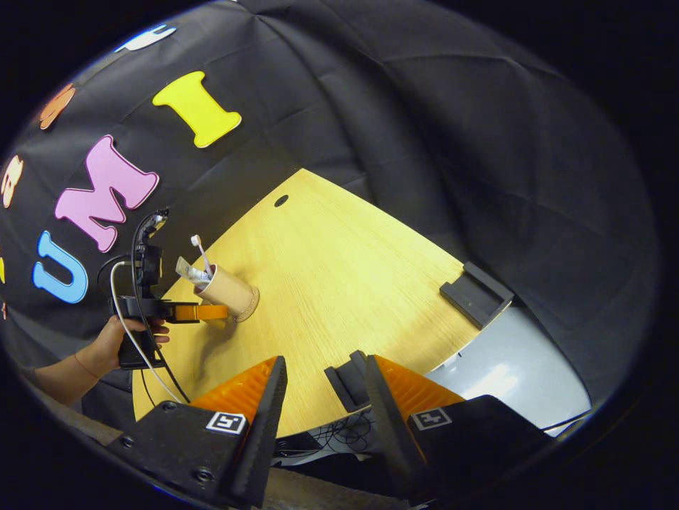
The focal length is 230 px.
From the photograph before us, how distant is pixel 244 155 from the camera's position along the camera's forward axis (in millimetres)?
608

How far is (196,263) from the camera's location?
0.72m

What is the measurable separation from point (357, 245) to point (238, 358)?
28.9 centimetres

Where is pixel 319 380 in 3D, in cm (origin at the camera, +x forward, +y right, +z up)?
(22.7, -2.0, -16.6)

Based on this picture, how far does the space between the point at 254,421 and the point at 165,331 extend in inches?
12.42

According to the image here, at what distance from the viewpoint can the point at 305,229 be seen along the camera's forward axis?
0.46m

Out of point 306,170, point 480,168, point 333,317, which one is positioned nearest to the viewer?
point 333,317

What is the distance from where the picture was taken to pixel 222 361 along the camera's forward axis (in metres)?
0.33

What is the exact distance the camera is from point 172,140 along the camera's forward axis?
0.45m

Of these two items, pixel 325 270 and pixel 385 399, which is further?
pixel 325 270

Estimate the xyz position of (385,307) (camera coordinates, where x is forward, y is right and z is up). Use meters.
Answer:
(0.253, 0.055, -0.069)

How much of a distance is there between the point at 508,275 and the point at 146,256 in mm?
847

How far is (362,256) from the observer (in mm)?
328

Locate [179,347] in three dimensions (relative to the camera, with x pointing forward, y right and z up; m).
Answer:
(0.434, -0.409, -0.273)

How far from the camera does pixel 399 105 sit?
1.566 feet

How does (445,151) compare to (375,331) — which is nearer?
(375,331)

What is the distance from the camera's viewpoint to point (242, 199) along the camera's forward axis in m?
0.70

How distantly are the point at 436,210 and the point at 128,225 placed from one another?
1.01m

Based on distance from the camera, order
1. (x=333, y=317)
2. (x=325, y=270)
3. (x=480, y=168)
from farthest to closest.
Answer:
(x=480, y=168), (x=325, y=270), (x=333, y=317)

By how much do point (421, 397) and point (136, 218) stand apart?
0.84 meters

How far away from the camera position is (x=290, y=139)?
64.4 centimetres

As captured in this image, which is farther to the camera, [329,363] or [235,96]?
[235,96]

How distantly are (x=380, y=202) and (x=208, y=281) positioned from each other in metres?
0.62
